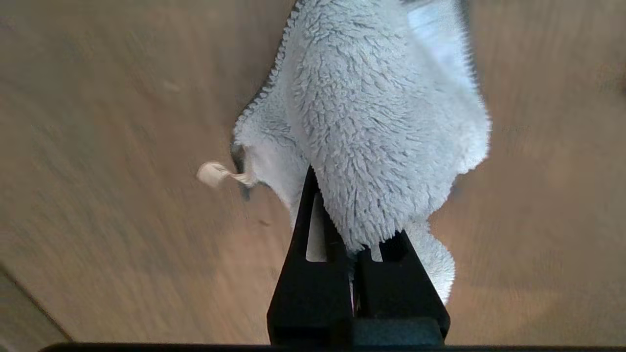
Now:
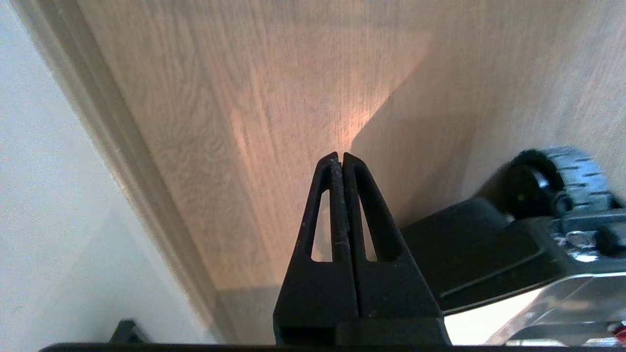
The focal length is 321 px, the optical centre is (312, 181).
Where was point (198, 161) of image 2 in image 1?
out of view
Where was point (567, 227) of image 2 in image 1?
out of view
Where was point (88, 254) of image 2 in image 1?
out of view
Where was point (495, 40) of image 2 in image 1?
out of view
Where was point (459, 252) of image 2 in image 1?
out of view
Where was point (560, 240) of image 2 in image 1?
out of view
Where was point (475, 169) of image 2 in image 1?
out of view
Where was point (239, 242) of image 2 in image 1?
out of view
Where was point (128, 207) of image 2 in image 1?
out of view
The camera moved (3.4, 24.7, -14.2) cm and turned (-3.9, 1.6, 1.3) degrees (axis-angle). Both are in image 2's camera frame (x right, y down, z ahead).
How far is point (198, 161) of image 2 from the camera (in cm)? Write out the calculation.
In image 1: out of view, so can't triangulate
Depth ≈ 49.7 cm
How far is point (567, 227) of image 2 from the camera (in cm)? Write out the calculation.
In image 1: out of view, so can't triangulate
Depth ≈ 34.9 cm
